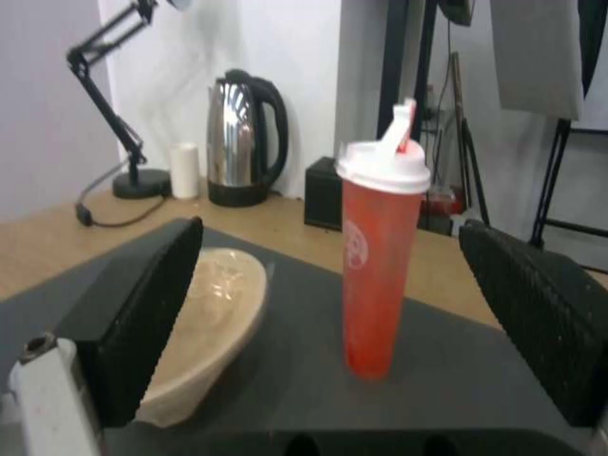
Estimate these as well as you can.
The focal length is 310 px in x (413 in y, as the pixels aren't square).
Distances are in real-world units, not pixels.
The direct distance between pixel column 527, row 114 and pixel column 33, row 197 works out to 3060 mm.
The actual distance between pixel column 335, row 329 and pixel column 334, row 198 is close to 277 mm.
The actual distance between pixel column 335, row 101 and pixel column 178, row 60 is close to 519 mm.
In camera coordinates, pixel column 33, row 197 has a depth of 1006 mm.
By my estimate, pixel column 178, row 60 is 919 mm from the camera.
Pixel column 335, row 329 is at a depth of 412 mm.
Relative to the camera, pixel column 571, row 195 is deeper than pixel column 335, row 101 by 1613 mm.
From the lens, pixel column 527, row 114 is about 2399 mm away.
